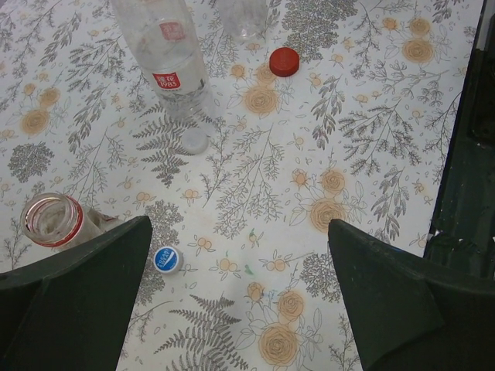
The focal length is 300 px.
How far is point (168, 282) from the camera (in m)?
0.338
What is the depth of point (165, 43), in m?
0.273
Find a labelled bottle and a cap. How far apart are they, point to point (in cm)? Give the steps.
Labelled bottle: pixel (158, 31), depth ~ 26.3 cm
Cap: pixel (284, 59), depth ~ 40.0 cm
Offset across the image ~ 13.3 cm
Depth offset = 40.0 - 26.3 = 13.7 cm
Total distance = sqrt(offset across the image**2 + depth offset**2) = sqrt(13.3**2 + 13.7**2) = 19.1 cm
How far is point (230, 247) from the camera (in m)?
0.344
